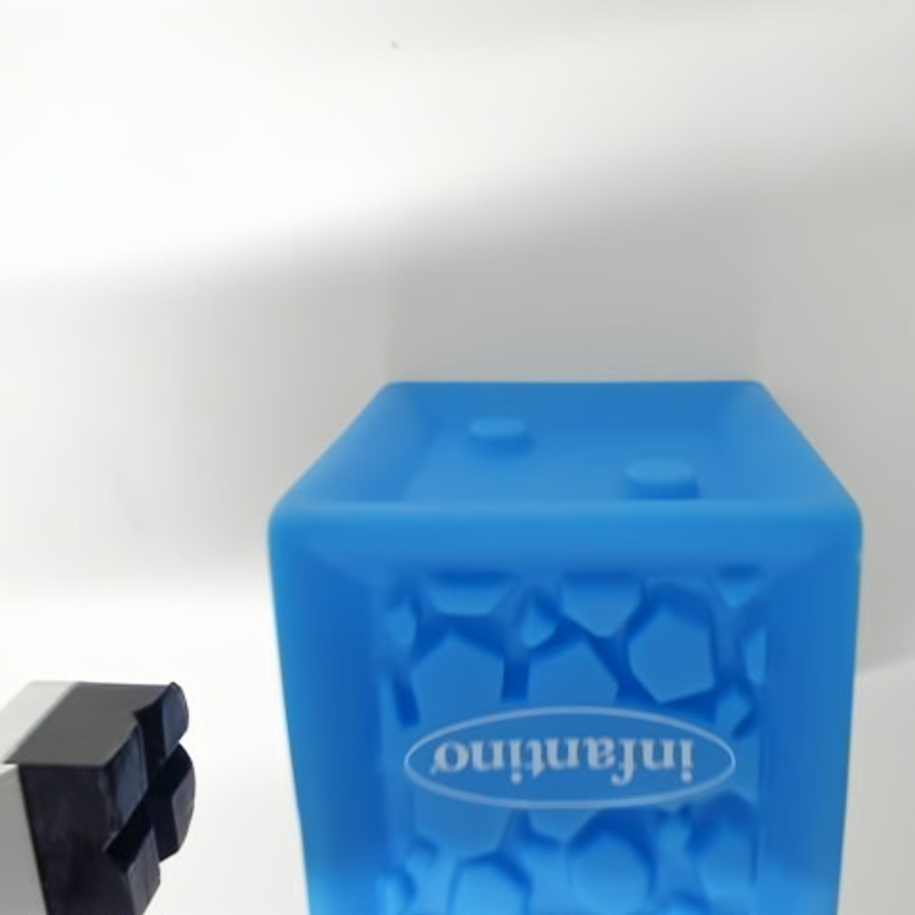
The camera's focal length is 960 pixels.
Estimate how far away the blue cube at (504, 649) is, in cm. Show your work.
Real size ≈ 5.3 cm
Opposite edges: (281, 649), (853, 649)
Size in the image = 853 − 281 = 572 px
Distance from the camera = focal length × real size ÷ size in the image = 960 × 5.3 ÷ 572 = 8.9 cm
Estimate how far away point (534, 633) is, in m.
0.092
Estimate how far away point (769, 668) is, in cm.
9.2
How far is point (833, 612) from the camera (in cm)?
9.0
